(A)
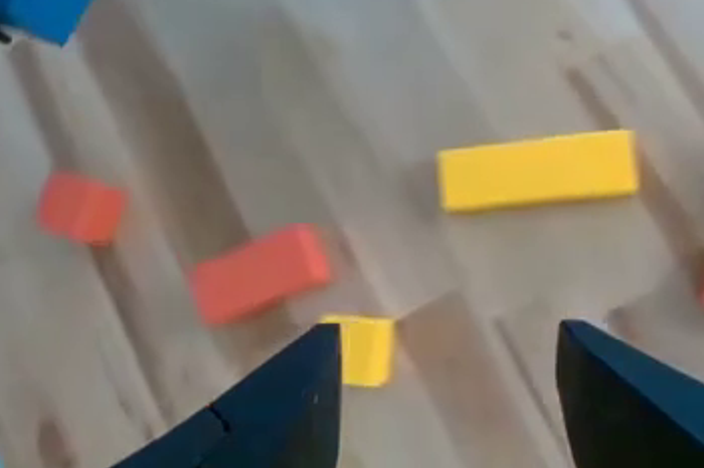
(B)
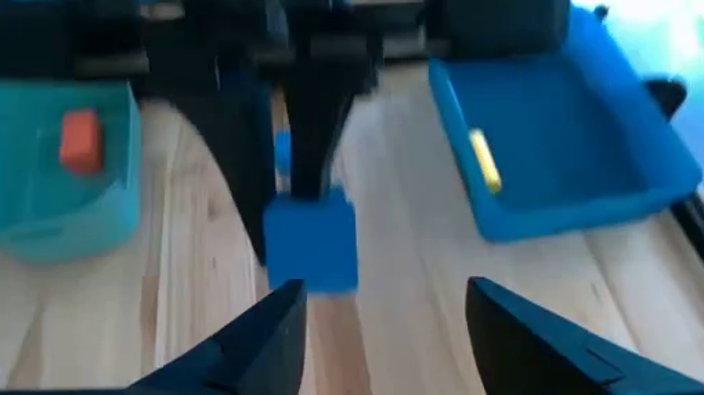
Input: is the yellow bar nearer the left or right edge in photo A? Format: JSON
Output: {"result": "right"}
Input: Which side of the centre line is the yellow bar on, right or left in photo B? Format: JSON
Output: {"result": "right"}
